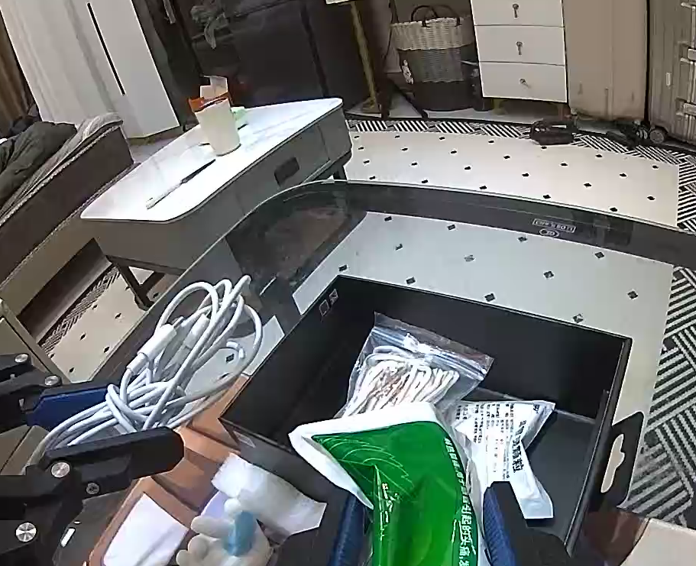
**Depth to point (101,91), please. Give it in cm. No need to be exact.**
~302 cm.

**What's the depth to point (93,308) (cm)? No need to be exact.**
~148 cm.

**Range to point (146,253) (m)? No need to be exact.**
~1.05 m.

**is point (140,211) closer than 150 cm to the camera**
Yes.

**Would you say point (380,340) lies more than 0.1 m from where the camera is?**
Yes.

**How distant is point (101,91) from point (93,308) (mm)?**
~2432 mm.

